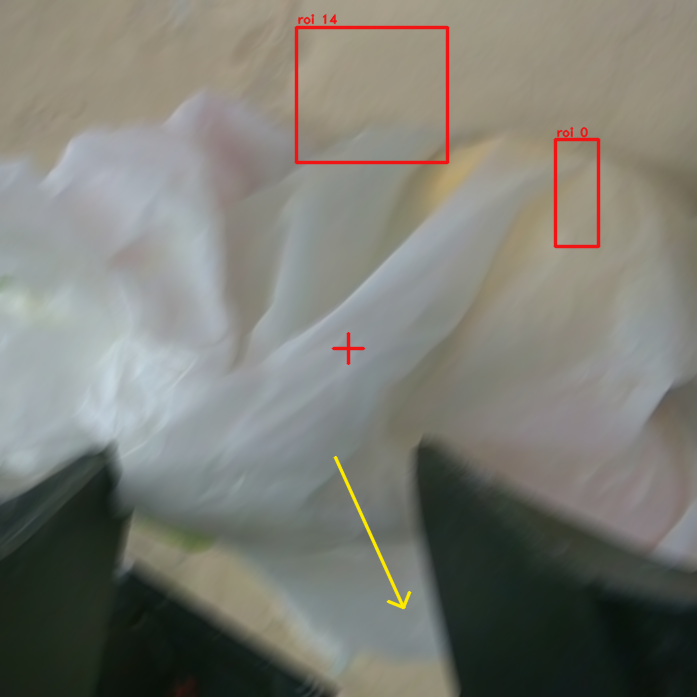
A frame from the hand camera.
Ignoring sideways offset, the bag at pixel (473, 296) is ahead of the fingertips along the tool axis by 3.5 cm.
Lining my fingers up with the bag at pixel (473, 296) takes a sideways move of 4.9 cm to the right.
